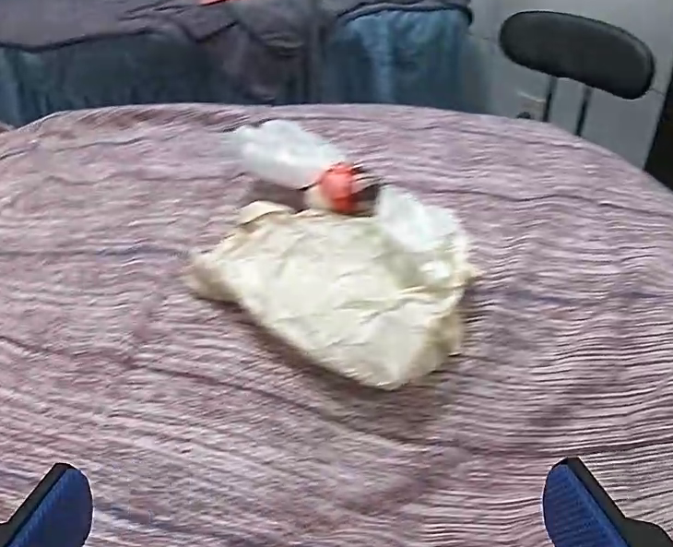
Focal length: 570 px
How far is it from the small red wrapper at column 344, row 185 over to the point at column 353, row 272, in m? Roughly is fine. Around 0.06 m, point to point.
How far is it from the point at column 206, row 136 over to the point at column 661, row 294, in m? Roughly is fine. Around 0.35 m, point to point.
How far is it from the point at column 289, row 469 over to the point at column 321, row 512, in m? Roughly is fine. Around 0.02 m, point to point.
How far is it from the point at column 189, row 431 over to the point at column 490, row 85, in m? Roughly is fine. Around 1.25 m, point to point.
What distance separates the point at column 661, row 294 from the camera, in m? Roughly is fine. 0.27 m from the camera.
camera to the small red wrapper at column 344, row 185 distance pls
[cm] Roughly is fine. Depth: 30 cm.
